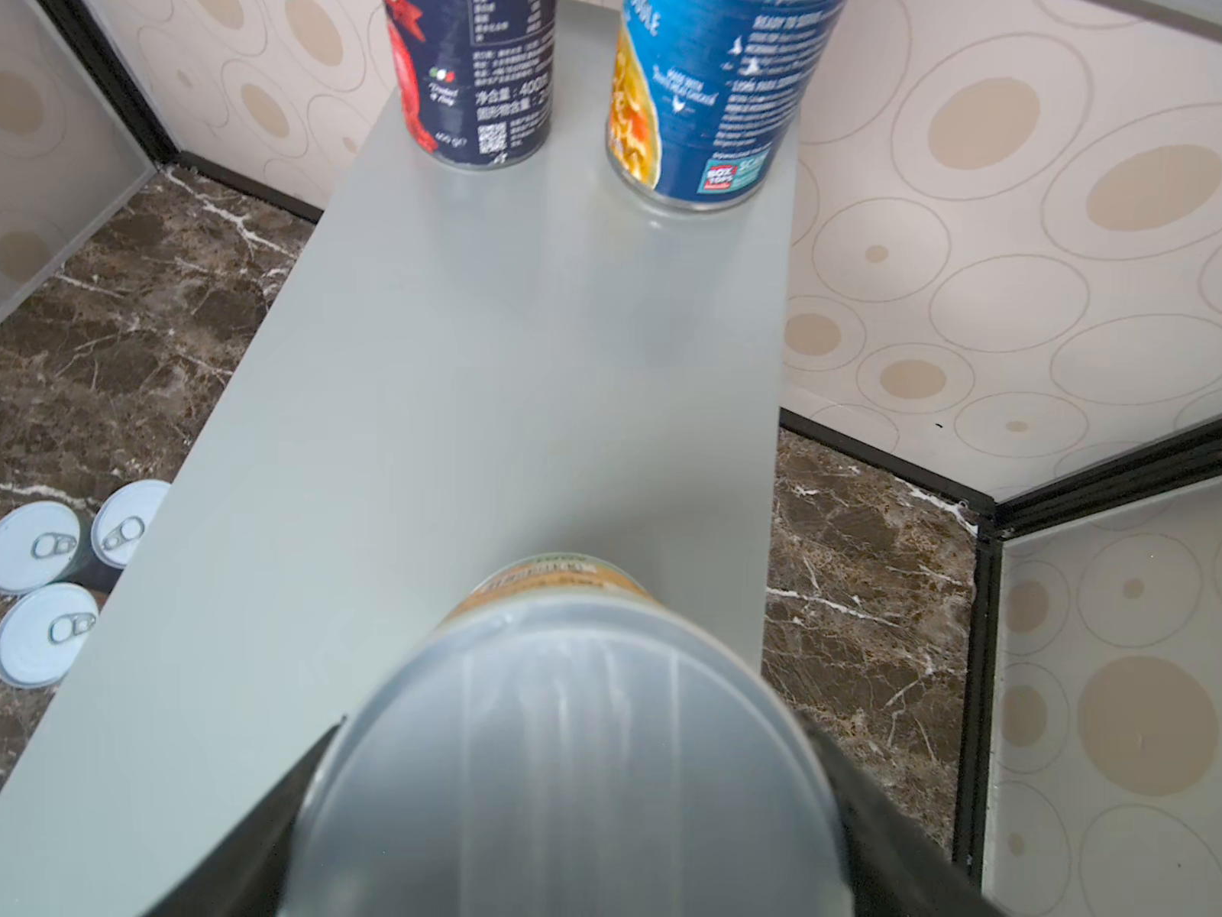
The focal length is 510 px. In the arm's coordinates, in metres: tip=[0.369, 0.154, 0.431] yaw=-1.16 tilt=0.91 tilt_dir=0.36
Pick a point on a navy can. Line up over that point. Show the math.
Navy can: pixel (717, 62)
Spot straight below the gripper: (566, 746)
Offset right in the image ≈ 0.054 m
Offset up in the image ≈ 0.201 m
Image right, in the arm's axes = (cos(yaw), sin(yaw)) = (cos(-1.16), sin(-1.16)) = (0.399, -0.917)
Image up, in the arm's axes = (-sin(yaw), cos(yaw)) = (0.917, 0.399)
Move = offset right * image right + offset up * image up = 0.054 * (0.399, -0.917) + 0.201 * (0.917, 0.399) = (0.206, 0.031) m
Target = tip + move = (0.369, 0.154) + (0.206, 0.031) = (0.575, 0.185) m
Distance to move = sqrt(0.206^2 + 0.031^2) = 0.208 m
Already lined up (within 0.02 m)? 0.208 >= 0.02, so no
